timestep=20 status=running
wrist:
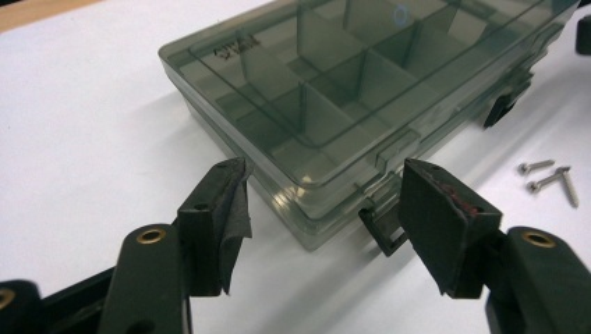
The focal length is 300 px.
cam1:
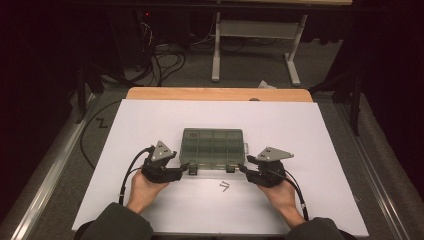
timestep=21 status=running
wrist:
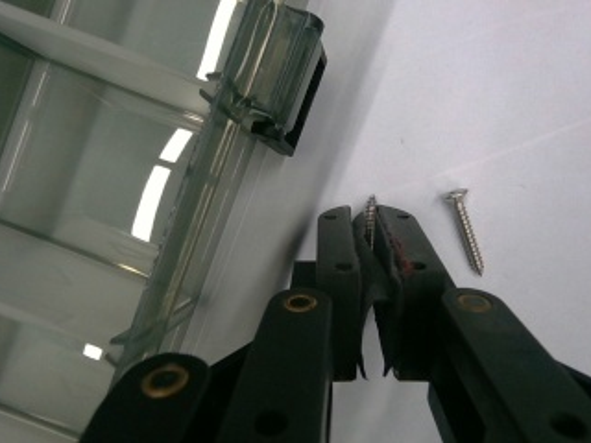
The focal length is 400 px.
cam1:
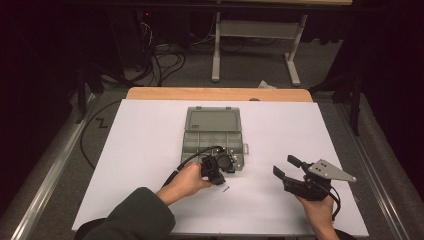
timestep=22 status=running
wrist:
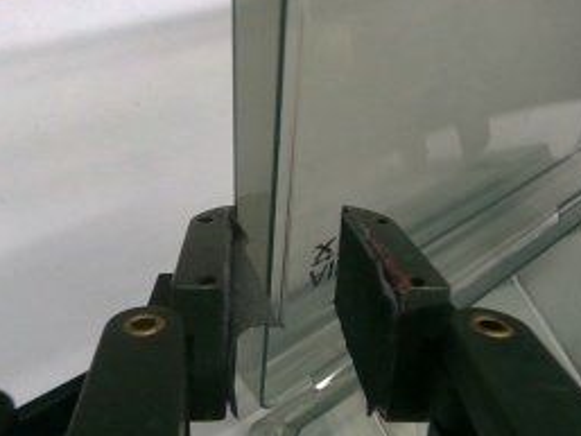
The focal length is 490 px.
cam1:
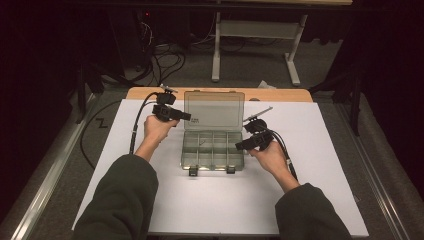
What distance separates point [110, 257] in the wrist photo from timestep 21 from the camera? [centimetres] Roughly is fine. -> Depth: 11cm.
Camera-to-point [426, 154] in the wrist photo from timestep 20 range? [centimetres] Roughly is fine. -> It's roughly 18cm from the lens.
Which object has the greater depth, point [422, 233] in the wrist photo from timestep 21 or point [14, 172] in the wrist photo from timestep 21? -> Probably point [14, 172] in the wrist photo from timestep 21.
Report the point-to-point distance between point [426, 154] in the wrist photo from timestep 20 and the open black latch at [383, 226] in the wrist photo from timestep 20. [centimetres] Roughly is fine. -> It comes to 6cm.
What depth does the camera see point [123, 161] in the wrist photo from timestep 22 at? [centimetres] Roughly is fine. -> Looks like 18cm.
